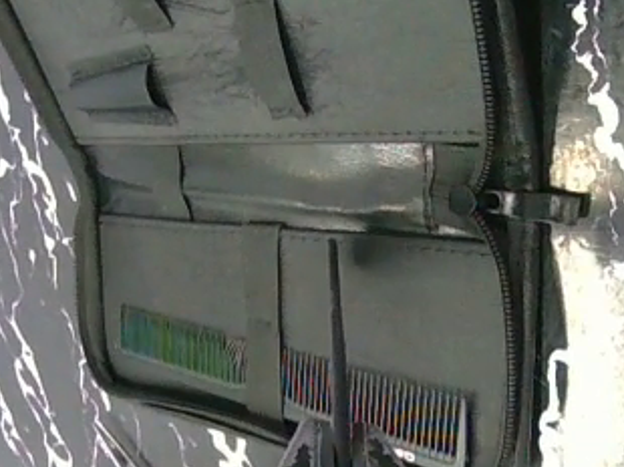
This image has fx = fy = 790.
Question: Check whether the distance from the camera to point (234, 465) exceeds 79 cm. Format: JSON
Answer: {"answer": false}

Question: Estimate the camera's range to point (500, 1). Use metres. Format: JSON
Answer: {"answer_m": 0.208}

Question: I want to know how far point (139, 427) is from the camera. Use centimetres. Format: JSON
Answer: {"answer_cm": 40.2}

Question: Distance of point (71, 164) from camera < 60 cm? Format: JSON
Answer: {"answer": true}

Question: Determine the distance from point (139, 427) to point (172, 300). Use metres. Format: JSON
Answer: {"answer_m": 0.097}

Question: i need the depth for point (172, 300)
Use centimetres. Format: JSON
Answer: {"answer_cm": 34.3}

